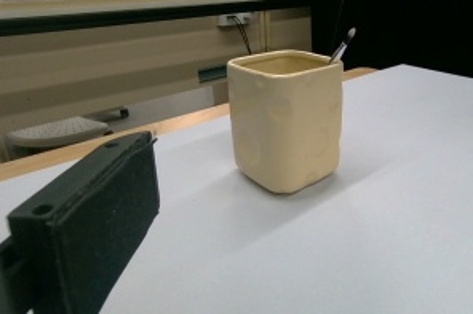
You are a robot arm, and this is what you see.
Prompt: What's the actual width across the cream square cup?
Response: 3.8 inches

